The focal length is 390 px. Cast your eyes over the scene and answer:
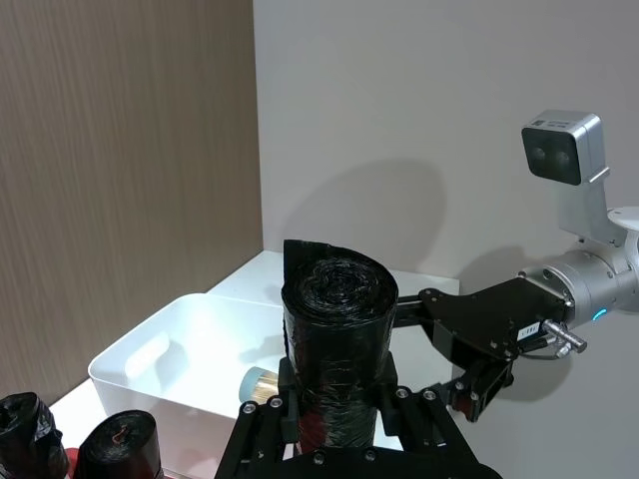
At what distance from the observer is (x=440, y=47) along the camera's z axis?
738mm

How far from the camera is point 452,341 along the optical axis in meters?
0.26

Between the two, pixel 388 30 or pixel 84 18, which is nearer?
pixel 84 18

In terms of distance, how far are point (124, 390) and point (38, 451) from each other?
98mm

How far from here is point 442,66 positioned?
746 mm

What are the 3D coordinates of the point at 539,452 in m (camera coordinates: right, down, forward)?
(0.510, 0.508, 0.910)

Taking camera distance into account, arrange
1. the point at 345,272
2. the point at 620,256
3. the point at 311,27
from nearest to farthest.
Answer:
1. the point at 345,272
2. the point at 620,256
3. the point at 311,27

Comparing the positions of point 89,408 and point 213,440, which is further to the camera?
point 89,408

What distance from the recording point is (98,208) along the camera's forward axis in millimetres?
548

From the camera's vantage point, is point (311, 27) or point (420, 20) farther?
point (311, 27)

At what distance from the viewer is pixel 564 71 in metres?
0.68

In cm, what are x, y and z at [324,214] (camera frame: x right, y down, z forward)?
(0.8, -5.0, 92.6)

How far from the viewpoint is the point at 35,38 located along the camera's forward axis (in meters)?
0.45

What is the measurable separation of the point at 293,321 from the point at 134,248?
21.53 inches

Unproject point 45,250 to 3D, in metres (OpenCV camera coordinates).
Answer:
(-0.344, 0.020, 0.486)

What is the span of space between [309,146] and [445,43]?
0.34 m

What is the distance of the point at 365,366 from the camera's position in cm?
15.5

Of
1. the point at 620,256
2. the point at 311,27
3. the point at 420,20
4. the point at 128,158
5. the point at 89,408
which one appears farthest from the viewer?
the point at 311,27

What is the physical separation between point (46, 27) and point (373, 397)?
54.6 centimetres

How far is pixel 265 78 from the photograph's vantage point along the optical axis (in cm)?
87.8

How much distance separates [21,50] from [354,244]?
681 mm

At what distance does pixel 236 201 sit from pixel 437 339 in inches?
26.43

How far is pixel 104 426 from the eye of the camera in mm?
280
